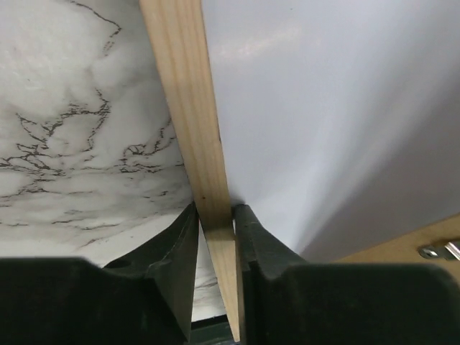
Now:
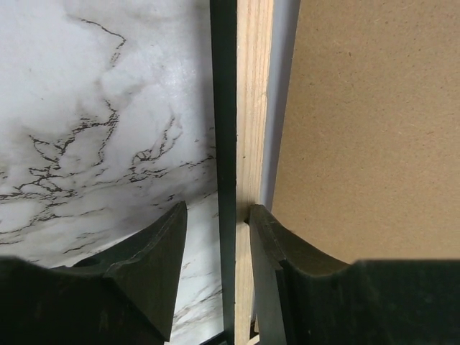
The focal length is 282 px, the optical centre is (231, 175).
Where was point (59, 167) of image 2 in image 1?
[47, 147]
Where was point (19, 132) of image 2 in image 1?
[5, 109]
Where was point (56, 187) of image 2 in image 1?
[44, 165]
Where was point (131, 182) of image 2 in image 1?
[121, 173]
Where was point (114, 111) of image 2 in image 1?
[106, 102]
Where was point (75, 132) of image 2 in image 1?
[64, 117]
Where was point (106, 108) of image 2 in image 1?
[97, 98]
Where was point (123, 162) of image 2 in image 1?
[113, 153]
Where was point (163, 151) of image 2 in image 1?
[158, 148]
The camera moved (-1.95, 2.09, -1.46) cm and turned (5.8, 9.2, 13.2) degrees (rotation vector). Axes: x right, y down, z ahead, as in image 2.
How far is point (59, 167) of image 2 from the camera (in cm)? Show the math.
Same point in image 1: (47, 147)
Lens distortion: small
Corrected for the turn = (47, 147) rotated by (-5.8, -9.2, -13.2) degrees = (-25, 228)
Parallax in x = -25 − 59 = -84 px
Pixels from centre = -25 − 231 = -256 px
Depth = (focal length × move right − pixels from centre × move ahead) / parallax = (282 × (-1.95) − (-256) × (-1.46)) / (-84) = (-549.9 − 373.76) / (-84) = -923.66 / (-84) = 11.0 cm
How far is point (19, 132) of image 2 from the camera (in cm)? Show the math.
Same point in image 1: (5, 109)
Lens distortion: small
Corrected for the turn = (5, 109) rotated by (-5.8, -9.2, -13.2) degrees = (-86, 197)
Parallax in x = -86 − 19 = -105 px
Pixels from centre = -86 − 231 = -317 px
Depth = (focal length × move right − pixels from centre × move ahead) / parallax = (282 × (-1.95) − (-317) × (-1.46)) / (-105) = (-549.9 − 462.82) / (-105) = -1012.72 / (-105) = 9.6 cm
